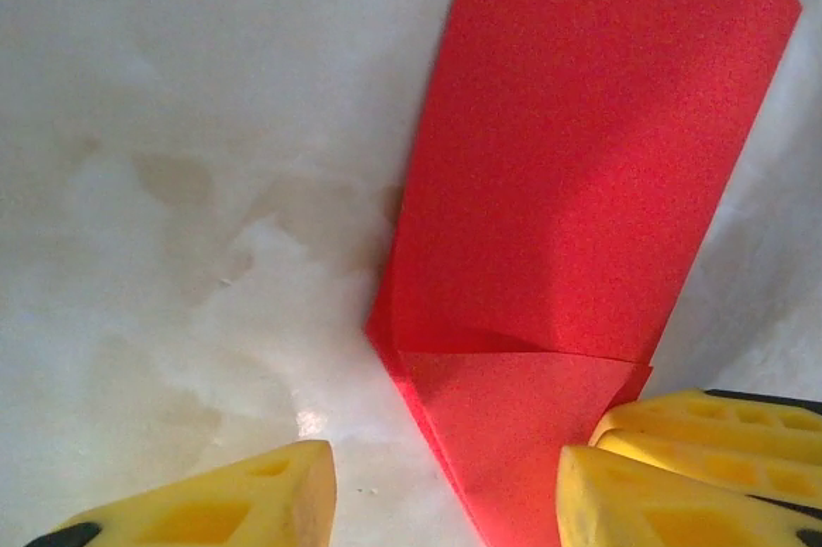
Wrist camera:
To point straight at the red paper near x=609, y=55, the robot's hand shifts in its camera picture up.
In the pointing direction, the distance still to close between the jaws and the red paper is 5.3 centimeters.
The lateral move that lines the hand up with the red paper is 3.3 centimeters right.
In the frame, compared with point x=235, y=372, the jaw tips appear lower.
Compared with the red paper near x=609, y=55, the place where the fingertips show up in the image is lower.
